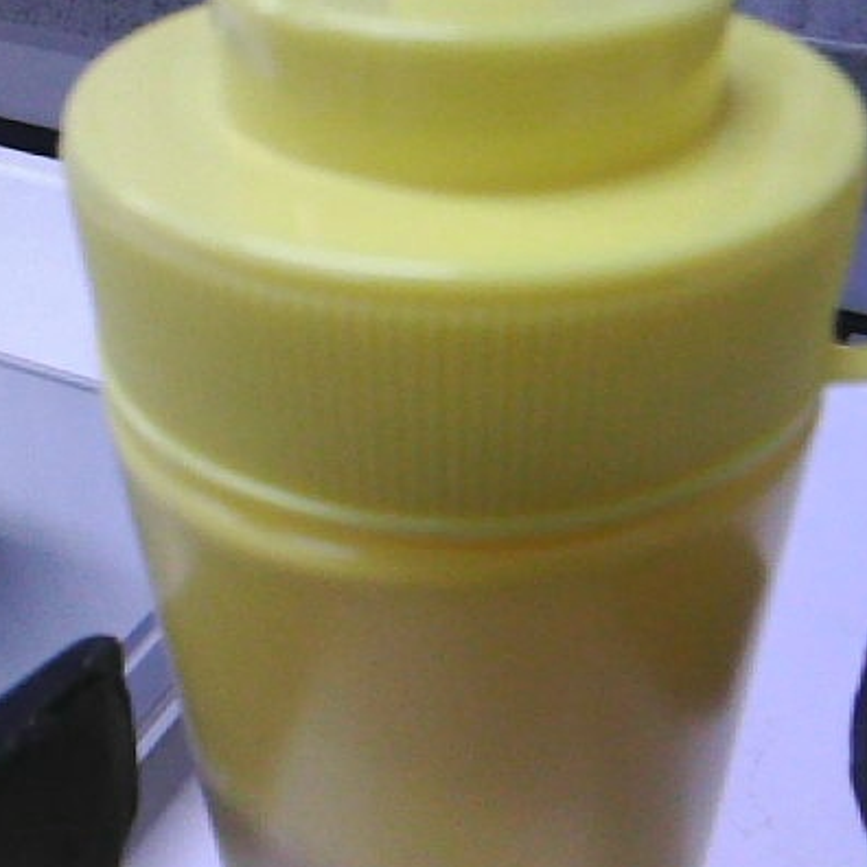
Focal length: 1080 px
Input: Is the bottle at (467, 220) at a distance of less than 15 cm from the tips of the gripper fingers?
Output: Yes.
